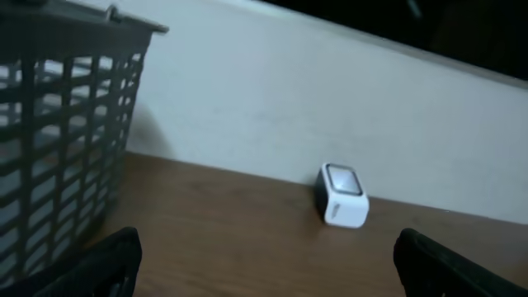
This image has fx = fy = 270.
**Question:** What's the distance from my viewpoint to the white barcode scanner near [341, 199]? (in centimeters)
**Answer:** I'd say 51.5 cm.

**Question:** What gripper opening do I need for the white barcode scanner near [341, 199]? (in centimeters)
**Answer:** My estimate is 10.3 cm.

